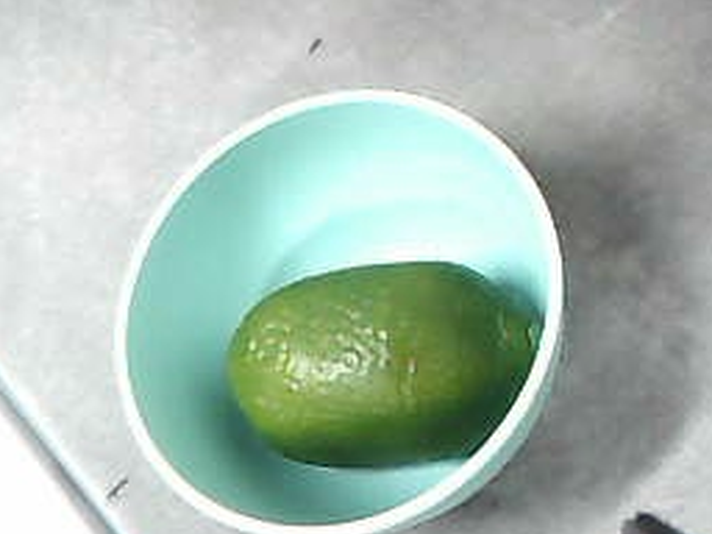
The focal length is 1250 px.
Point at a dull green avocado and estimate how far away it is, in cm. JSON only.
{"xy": [365, 365], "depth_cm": 31.0}
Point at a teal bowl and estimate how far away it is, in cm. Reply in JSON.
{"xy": [360, 176], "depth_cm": 36.3}
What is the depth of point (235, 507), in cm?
30.7
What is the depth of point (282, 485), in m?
0.336
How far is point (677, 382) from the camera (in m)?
0.327
